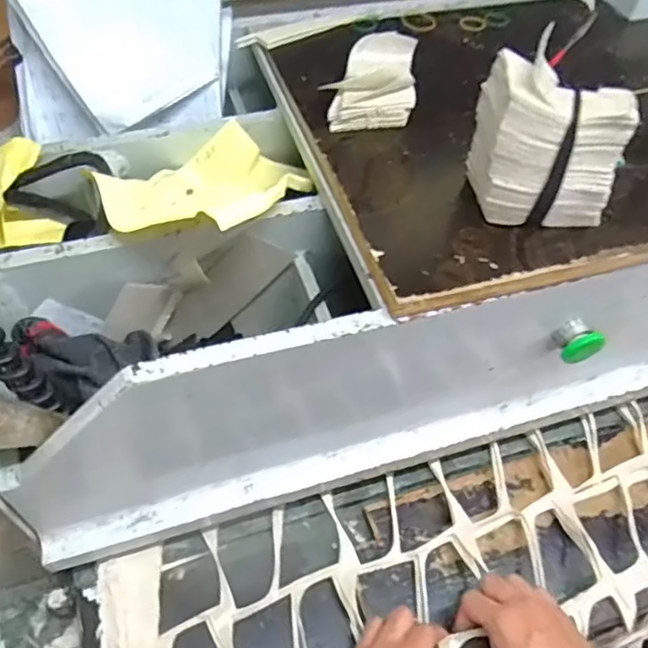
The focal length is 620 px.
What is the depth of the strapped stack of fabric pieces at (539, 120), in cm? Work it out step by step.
Opposite edges: (552, 21), (552, 227)
Physical span ≈ 15.5 cm
Span in the image = 227 − 21 = 206 px
Depth = focal length × physical span / span in the image = 620 × 15.5 / 206 = 46.7 cm
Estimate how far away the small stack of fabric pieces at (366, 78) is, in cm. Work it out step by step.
Opposite edges: (371, 33), (371, 129)
Physical span ≈ 9.1 cm
Span in the image = 129 − 33 = 96 px
Depth = focal length × physical span / span in the image = 620 × 9.1 / 96 = 58.8 cm
